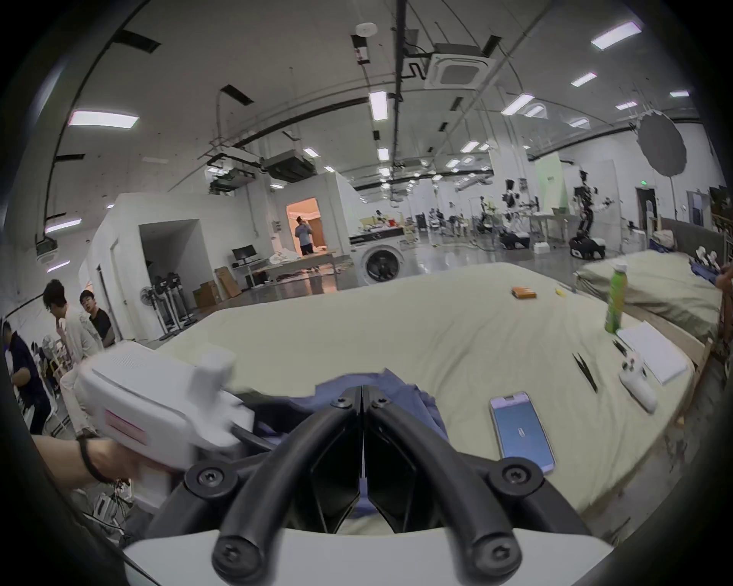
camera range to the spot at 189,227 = 447.3 centimetres
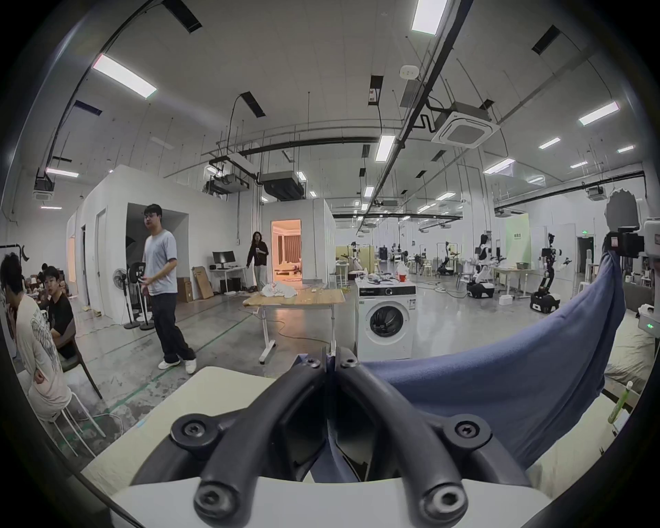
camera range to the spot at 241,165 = 411.1 centimetres
